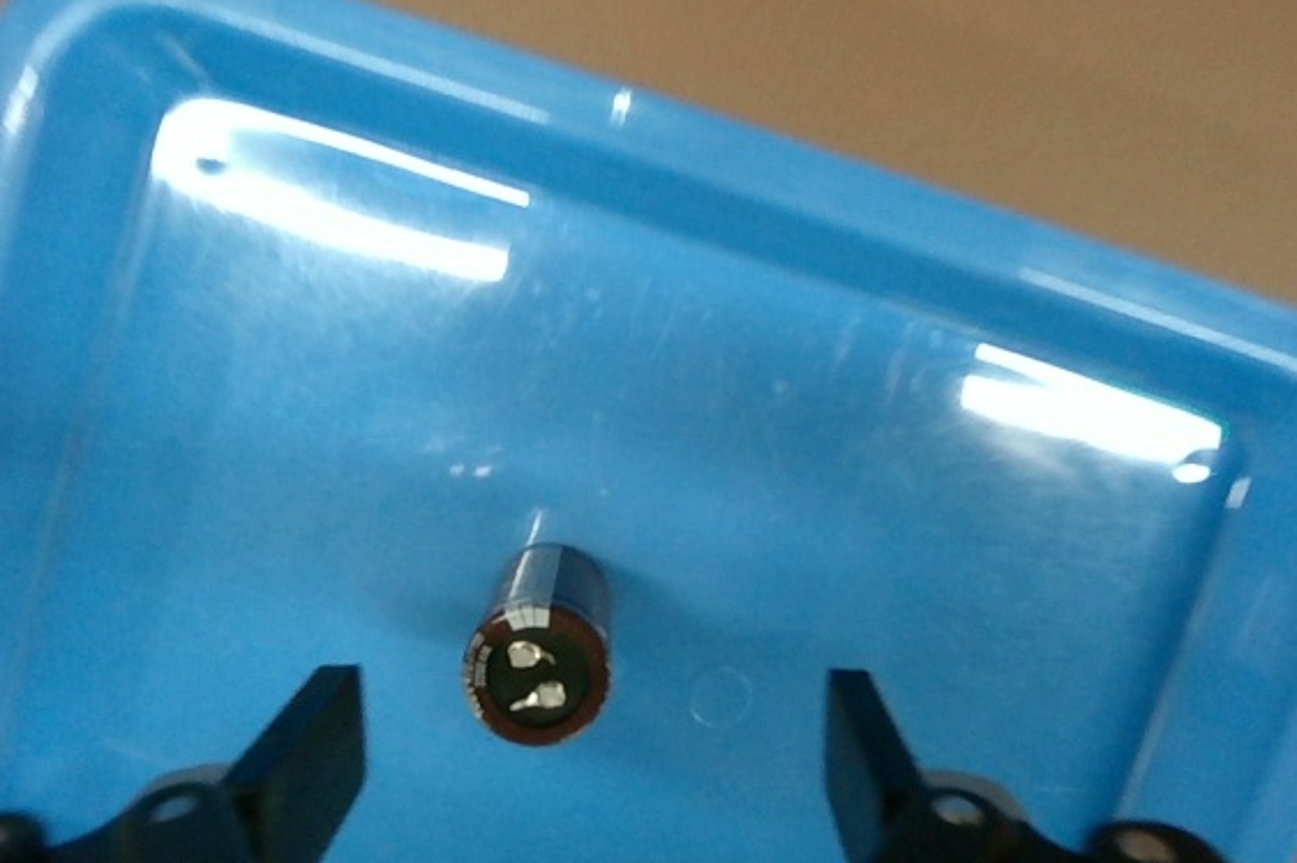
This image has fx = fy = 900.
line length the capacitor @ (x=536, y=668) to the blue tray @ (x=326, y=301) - 10 centimetres
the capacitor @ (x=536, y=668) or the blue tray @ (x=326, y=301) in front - The capacitor
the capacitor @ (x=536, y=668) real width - 3 centimetres
